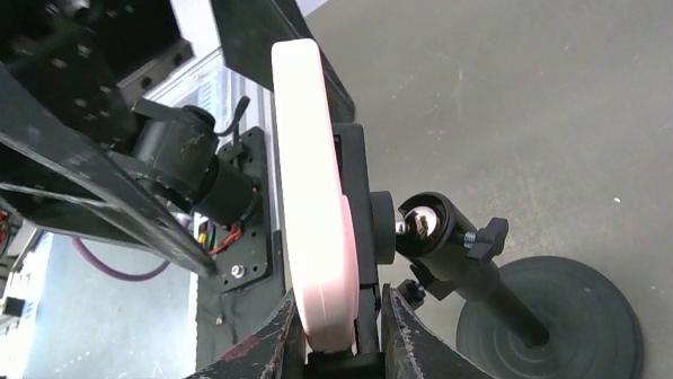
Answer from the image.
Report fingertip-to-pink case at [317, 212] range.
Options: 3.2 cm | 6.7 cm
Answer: 6.7 cm
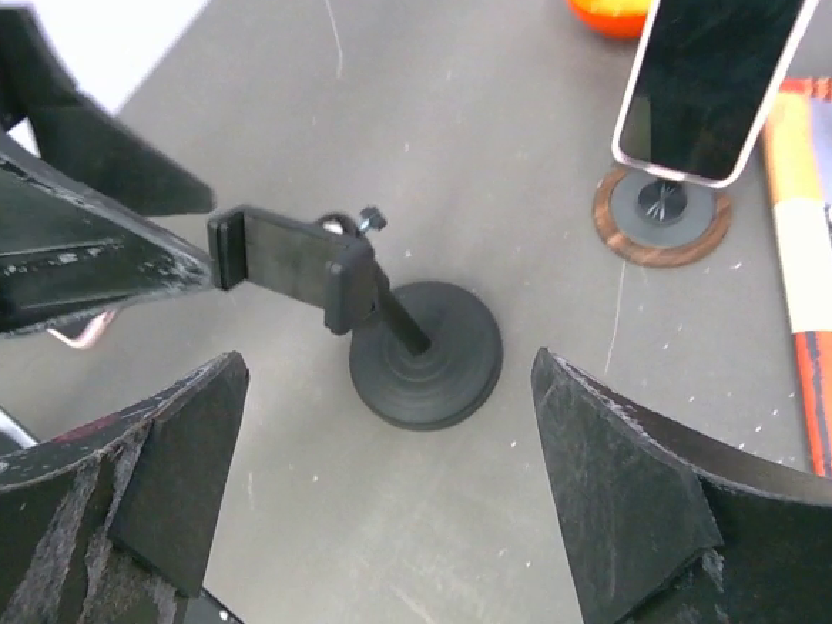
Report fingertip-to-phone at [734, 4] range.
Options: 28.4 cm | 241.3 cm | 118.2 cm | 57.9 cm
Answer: 28.4 cm
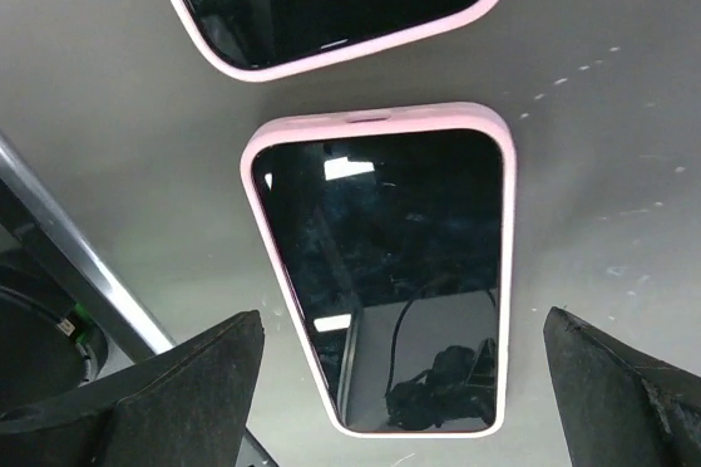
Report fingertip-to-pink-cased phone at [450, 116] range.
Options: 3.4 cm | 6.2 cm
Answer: 6.2 cm
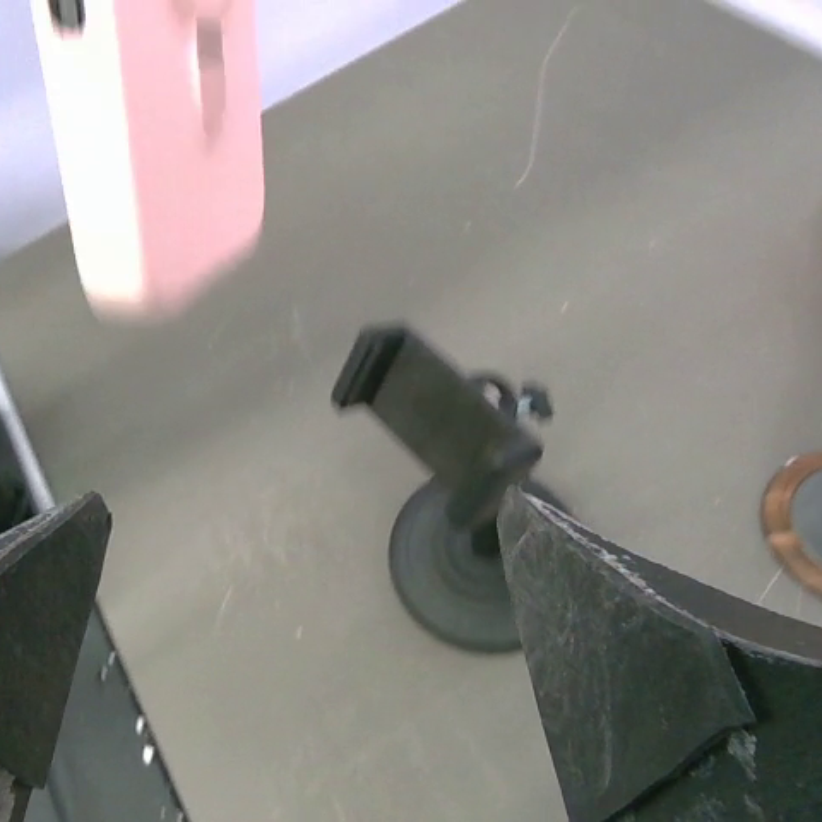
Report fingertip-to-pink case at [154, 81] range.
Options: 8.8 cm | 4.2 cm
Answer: 8.8 cm
